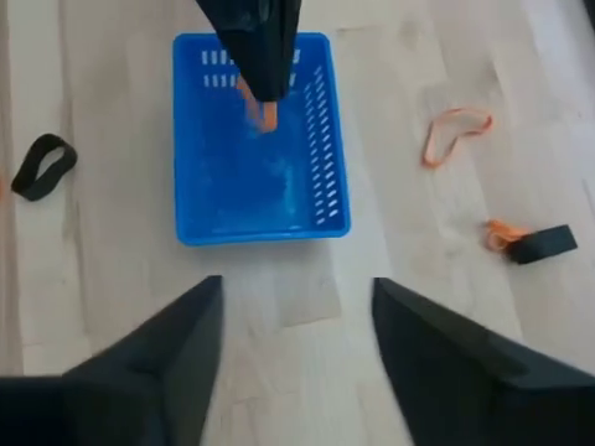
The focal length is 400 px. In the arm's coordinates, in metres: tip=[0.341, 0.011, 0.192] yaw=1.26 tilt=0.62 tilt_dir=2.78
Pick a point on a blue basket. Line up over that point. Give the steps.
Blue basket: at (262, 190)
Where the gripper would land: (266, 319)
Gap right in the image ≈ -0.004 m
Gap up in the image ≈ 0.101 m
Image right, in the arm's axes = (cos(yaw), sin(yaw)) = (cos(1.26), sin(1.26)) = (0.306, 0.952)
Image up, in the arm's axes = (-sin(yaw), cos(yaw)) = (-0.952, 0.306)
Move = gap right × image right + gap up × image up = -0.004 × (0.306, 0.952) + 0.101 × (-0.952, 0.306) = (-0.097, 0.027) m
Goal = tip + move = (0.341, 0.011) + (-0.097, 0.027) = (0.244, 0.038) m
Length of the move = √((-0.097)² + 0.027²) = 0.101 m
Lined up before moving (within 0.02 m)? 0.101 ≥ 0.02, so no
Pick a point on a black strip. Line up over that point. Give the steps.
Black strip: at (32, 187)
Where the gripper would land: (266, 319)
Gap right in the image ≈ -0.175 m
Gap up in the image ≈ 0.094 m
Image right, in the arm's axes = (cos(yaw), sin(yaw)) = (cos(1.26), sin(1.26)) = (0.306, 0.952)
Image up, in the arm's axes = (-sin(yaw), cos(yaw)) = (-0.952, 0.306)
Move = gap right × image right + gap up × image up = -0.175 × (0.306, 0.952) + 0.094 × (-0.952, 0.306) = (-0.143, -0.138) m
Goal = tip + move = (0.341, 0.011) + (-0.143, -0.138) = (0.198, -0.127) m
Length of the move = √((-0.143)² + (-0.138)²) = 0.199 m
Lined up before moving (within 0.02 m)? 0.199 ≥ 0.02, so no
